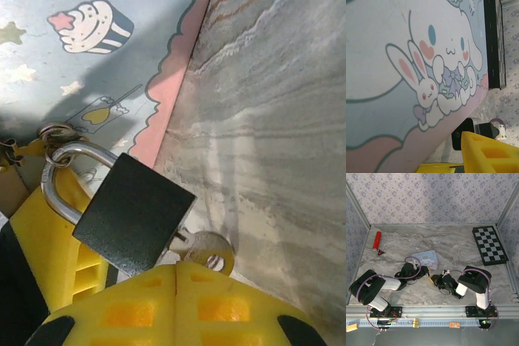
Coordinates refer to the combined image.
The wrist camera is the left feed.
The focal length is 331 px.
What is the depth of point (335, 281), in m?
0.060
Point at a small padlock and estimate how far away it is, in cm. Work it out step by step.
Location: (133, 217)
Opposite edges: (84, 243), (134, 159)
Span in pixels = sqrt((134 - 84)^2 + (243 - 159)^2) = 98 px
True span: about 2.9 cm
Depth = focal length * true span / span in pixels = 331 * 2.9 / 98 = 9.8 cm
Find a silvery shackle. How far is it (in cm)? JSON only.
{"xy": [56, 175], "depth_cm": 11.3}
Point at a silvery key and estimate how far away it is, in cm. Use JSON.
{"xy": [205, 249], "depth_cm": 9.9}
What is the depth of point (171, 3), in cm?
7.8
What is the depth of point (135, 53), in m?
0.088
